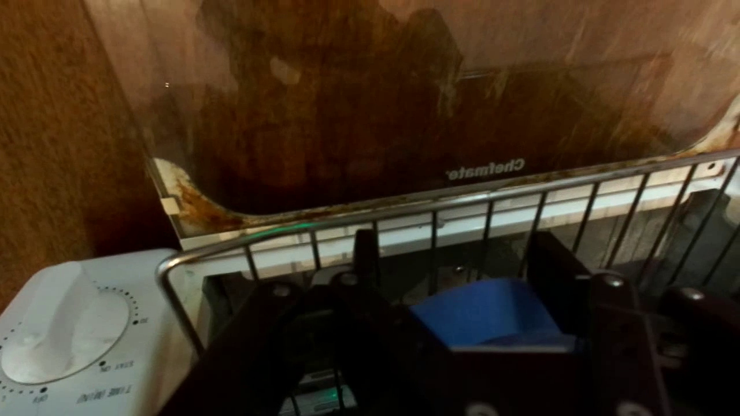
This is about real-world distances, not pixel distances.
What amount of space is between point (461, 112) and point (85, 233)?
0.191 meters

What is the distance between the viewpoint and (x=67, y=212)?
19.6 centimetres

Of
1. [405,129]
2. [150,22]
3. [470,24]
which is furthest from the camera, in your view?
[405,129]

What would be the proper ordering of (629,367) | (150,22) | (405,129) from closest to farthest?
(629,367), (150,22), (405,129)

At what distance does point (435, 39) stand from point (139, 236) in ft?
0.556

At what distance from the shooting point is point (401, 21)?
0.582 feet

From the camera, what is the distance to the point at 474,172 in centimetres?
23.0

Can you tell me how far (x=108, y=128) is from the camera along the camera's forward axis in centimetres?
17.8

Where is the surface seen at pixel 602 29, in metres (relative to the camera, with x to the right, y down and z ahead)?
(0.107, -0.084, 0.198)

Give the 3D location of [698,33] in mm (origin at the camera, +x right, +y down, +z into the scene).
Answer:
(161, -87, 210)

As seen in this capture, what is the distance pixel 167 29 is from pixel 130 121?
43 mm

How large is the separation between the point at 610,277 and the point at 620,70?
0.446ft

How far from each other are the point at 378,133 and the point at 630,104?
0.137m

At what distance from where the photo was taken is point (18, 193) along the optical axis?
18.6cm

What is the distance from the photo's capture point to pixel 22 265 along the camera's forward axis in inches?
8.15

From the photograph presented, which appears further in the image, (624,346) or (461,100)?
(461,100)

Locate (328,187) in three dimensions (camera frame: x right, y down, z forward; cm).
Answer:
(-2.3, -1.1, 21.6)

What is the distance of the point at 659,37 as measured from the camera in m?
0.207

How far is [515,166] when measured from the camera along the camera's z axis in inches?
9.19

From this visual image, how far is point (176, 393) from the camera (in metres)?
0.082

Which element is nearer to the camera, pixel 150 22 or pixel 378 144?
pixel 150 22

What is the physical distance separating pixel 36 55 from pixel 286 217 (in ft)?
0.386

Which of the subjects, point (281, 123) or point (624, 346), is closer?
point (624, 346)
